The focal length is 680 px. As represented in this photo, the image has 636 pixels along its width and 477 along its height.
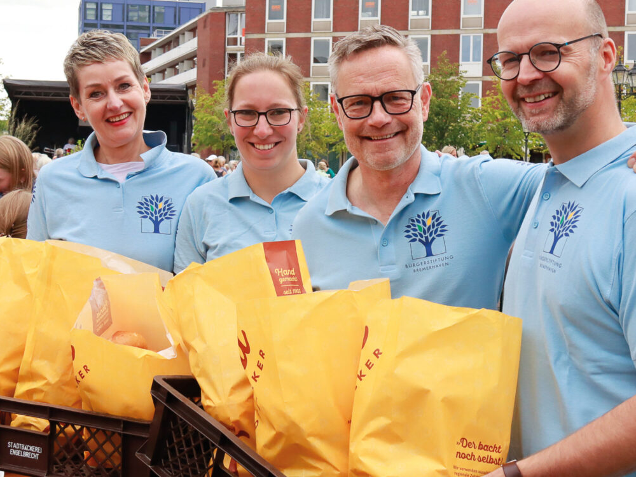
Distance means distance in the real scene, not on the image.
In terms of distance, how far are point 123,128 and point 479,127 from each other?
30654 mm

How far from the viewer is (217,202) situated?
2.78m

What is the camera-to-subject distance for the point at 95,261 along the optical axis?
6.59ft

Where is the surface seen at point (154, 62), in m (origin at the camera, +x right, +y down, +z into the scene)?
(-16.91, -18.15, 70.07)

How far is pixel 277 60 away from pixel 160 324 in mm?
1284

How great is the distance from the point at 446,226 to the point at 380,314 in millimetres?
818

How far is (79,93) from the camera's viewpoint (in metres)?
2.84

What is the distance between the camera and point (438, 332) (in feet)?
4.66

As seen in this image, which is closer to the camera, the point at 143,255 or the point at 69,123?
the point at 143,255

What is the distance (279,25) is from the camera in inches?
1687

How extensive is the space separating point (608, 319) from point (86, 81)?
2159 millimetres

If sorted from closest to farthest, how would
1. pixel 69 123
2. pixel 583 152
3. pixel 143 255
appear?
pixel 583 152 < pixel 143 255 < pixel 69 123

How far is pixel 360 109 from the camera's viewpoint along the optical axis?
220 centimetres

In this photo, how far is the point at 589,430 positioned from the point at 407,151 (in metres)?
1.07

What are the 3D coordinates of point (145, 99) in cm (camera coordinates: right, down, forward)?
(-75, -61, 298)

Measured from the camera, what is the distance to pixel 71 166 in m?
2.97

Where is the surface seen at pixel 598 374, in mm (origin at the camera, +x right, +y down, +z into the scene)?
(620, 300, 1526)

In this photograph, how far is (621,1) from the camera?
38.3 m

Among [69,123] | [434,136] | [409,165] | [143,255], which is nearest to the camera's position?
[409,165]

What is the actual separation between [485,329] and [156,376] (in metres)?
0.77

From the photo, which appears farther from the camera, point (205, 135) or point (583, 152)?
point (205, 135)

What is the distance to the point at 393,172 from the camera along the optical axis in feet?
7.54

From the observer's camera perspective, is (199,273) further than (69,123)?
No
